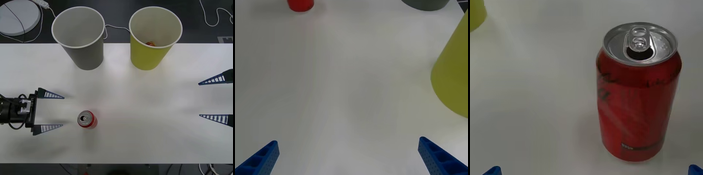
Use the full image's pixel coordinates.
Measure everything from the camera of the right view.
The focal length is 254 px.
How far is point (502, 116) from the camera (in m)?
0.311
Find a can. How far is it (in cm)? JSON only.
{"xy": [638, 96], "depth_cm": 18.5}
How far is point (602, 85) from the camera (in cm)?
19.9
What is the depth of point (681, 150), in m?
0.262
